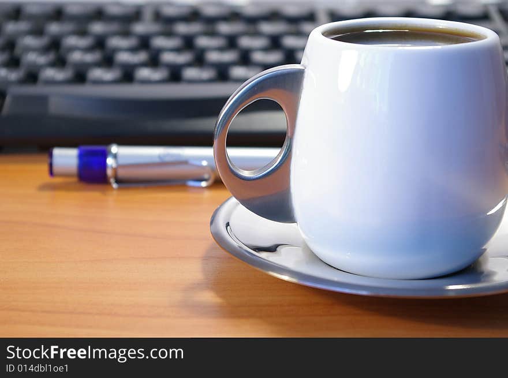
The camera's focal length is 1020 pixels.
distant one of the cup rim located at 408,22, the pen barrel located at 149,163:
the pen barrel
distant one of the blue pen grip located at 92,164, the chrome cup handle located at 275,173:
the blue pen grip
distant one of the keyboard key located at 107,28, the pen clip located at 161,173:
the keyboard key
